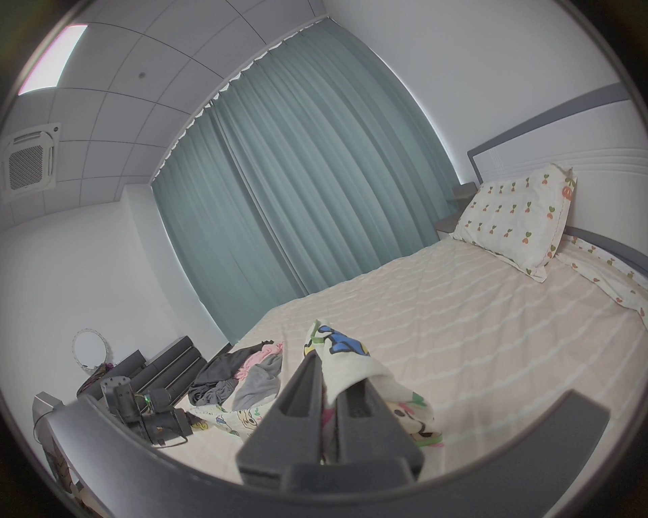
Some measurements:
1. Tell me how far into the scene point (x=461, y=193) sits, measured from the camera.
About 106 centimeters.
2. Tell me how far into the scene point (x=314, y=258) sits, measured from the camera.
About 163 centimeters.
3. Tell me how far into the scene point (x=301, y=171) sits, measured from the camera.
About 143 centimeters.
